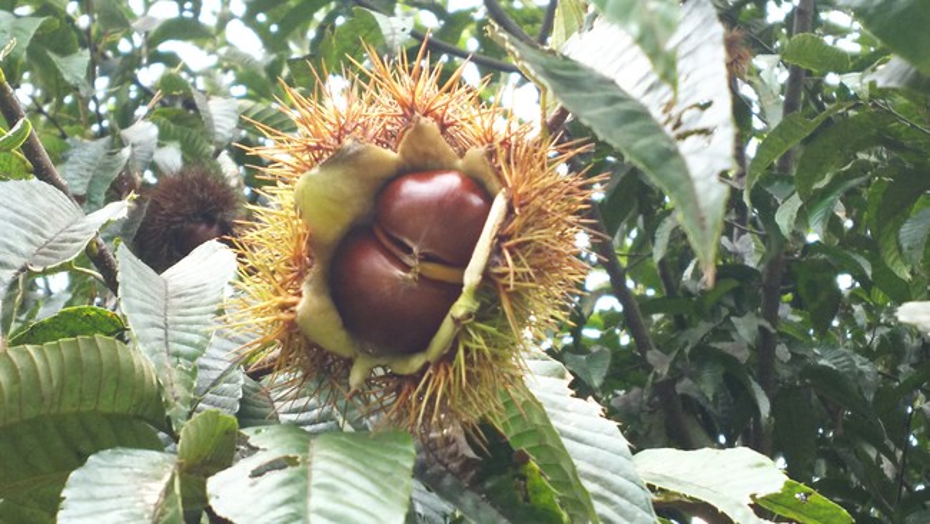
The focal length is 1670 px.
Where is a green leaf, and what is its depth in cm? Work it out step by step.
Pixel: (175, 315)
Edge pixels: (175, 428), (178, 262)
Size in pixels = √((178 − 175)² + (428 − 262)²) = 166 px
True size ≈ 4.2 cm
Depth = focal length × true size ÷ size in pixels = 1670 × 4.2 ÷ 166 = 42.3 cm
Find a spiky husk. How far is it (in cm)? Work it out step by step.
Pixel: (510, 275)
Edge pixels: (286, 86), (521, 378)
Size in pixels = √((521 − 286)² + (378 − 86)²) = 375 px
True size ≈ 9.4 cm
Depth = focal length × true size ÷ size in pixels = 1670 × 9.4 ÷ 375 = 41.9 cm
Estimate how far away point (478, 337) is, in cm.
40.0
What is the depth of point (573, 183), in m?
0.418
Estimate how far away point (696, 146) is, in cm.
31.8
